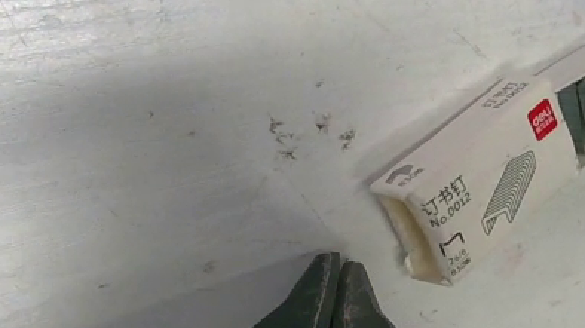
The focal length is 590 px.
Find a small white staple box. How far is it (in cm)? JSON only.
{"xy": [475, 177], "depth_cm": 14.2}
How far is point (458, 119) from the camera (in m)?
0.15
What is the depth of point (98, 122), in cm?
12.3
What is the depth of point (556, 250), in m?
0.18
